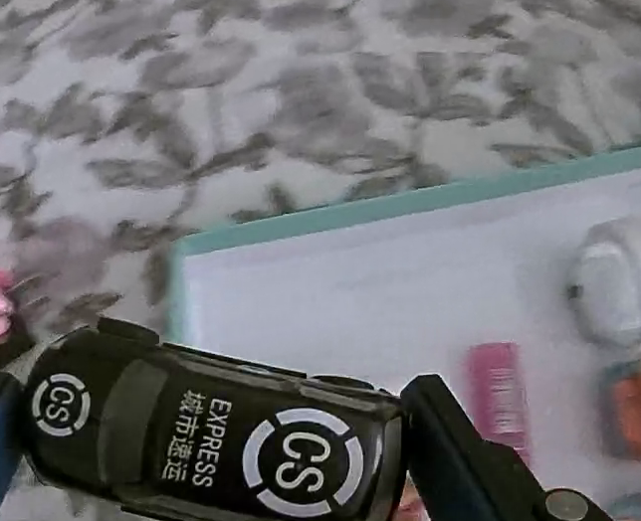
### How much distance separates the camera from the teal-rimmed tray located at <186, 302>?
About 10.0 inches

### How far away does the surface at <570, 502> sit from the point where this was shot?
About 3.3 inches

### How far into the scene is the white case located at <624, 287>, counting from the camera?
About 9.2 inches

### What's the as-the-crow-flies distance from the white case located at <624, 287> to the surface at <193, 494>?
About 8.0 inches

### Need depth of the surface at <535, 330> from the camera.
About 10.3 inches

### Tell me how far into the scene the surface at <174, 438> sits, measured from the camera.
About 3.9 inches

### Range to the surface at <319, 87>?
About 13.1 inches

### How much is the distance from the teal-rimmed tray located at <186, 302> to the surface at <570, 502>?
About 7.7 inches

